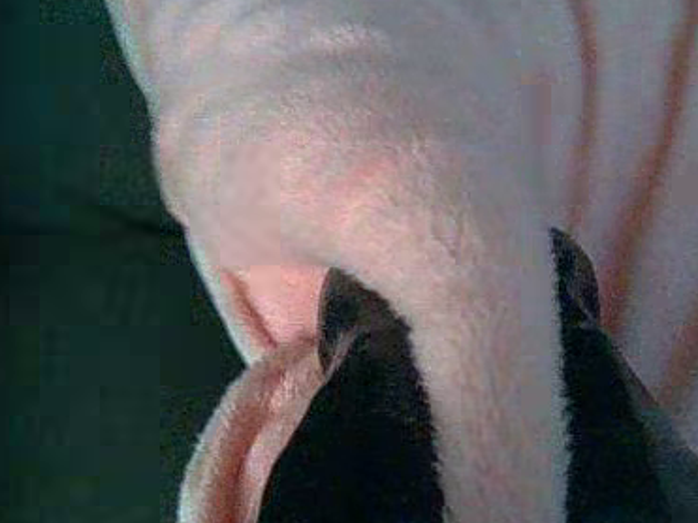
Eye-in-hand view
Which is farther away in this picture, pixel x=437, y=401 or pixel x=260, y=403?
pixel x=260, y=403
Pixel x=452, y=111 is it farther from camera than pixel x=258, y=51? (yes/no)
No
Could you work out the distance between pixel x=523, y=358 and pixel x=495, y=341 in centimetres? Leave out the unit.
0.3
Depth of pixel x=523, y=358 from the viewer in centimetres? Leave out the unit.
6.2
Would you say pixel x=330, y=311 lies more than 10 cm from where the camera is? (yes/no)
No
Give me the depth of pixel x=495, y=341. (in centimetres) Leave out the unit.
6.1
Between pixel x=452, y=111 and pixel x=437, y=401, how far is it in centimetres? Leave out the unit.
3.3
